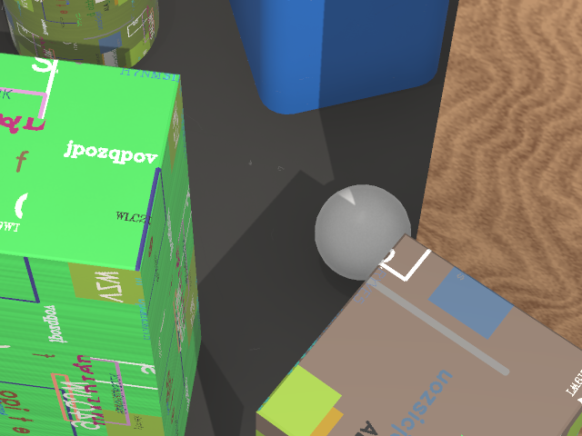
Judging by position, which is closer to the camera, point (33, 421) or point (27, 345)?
point (27, 345)

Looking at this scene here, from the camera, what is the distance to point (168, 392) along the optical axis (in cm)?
56.8

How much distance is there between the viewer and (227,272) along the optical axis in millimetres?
679

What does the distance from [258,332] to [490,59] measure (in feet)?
0.875

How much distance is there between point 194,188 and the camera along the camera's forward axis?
0.699 metres

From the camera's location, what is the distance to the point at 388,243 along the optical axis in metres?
0.650

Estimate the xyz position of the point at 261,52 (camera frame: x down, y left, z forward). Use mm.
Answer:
(-72, 13, 688)

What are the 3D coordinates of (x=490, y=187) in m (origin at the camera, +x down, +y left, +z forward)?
(-0.009, -0.060, 0.476)

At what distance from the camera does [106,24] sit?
685mm

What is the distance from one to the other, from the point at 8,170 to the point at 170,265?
0.076m

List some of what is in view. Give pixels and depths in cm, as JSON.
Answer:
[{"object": "ball", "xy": [359, 229], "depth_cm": 64.6}]

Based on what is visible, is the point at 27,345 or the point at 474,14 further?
the point at 27,345

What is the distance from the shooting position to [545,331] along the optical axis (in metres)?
0.456

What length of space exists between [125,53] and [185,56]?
0.033 meters

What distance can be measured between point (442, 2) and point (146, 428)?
23.0 cm

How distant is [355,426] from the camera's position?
441 millimetres

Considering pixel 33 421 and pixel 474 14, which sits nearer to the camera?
pixel 474 14

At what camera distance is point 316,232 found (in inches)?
26.08
